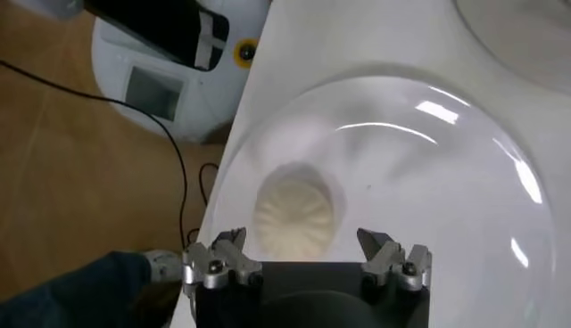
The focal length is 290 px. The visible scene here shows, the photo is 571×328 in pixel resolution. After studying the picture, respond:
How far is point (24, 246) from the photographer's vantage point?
1.17 metres

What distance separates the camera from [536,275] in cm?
27.4

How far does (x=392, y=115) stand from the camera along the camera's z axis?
287 millimetres

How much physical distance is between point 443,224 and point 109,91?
97.4 centimetres

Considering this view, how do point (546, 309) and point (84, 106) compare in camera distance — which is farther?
point (84, 106)

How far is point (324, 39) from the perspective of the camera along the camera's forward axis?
313mm

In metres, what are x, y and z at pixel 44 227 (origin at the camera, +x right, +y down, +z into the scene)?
(-0.987, 0.252, 1.167)

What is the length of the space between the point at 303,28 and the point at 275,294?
0.28 meters

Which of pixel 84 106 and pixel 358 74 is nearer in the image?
pixel 358 74

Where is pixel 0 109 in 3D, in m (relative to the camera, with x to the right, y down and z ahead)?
(-1.194, -0.232, 1.203)

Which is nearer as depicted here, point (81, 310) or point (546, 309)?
point (546, 309)

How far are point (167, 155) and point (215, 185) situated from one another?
35.33 inches

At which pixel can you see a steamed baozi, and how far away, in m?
(293,211), 0.256 m

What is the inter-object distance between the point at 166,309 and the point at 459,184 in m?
1.04

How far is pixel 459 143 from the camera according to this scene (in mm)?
280

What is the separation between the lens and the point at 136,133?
113.2 centimetres

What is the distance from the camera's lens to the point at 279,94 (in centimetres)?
31.5

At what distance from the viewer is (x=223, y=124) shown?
88.2 cm
